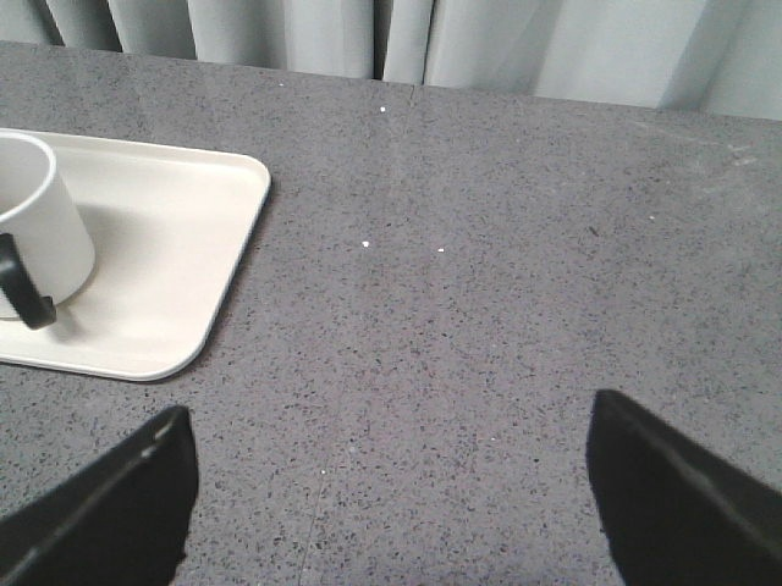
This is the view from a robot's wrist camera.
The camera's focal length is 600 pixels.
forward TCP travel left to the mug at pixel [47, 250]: 0.258 metres
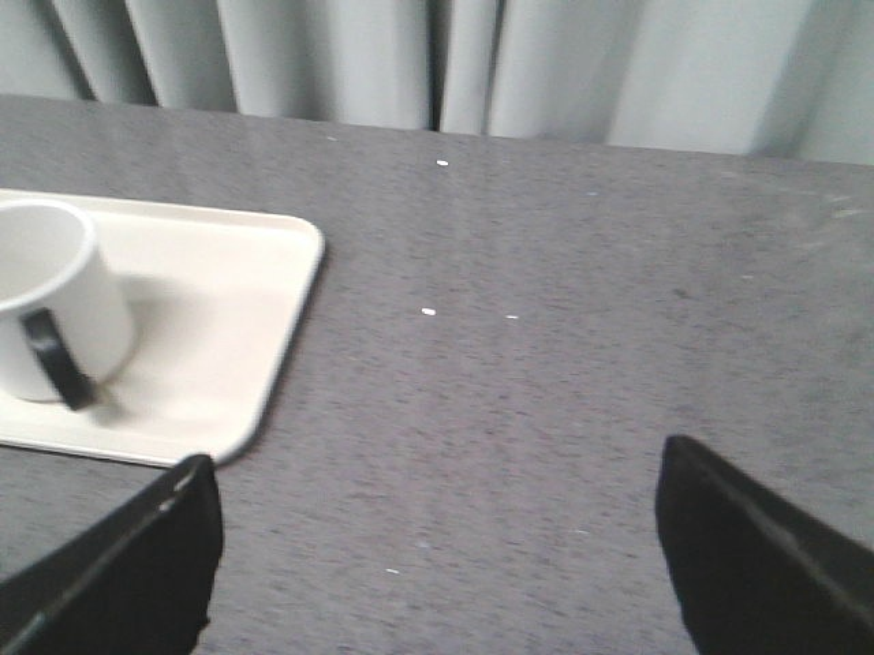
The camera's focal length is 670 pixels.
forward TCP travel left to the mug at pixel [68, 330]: 0.250 metres
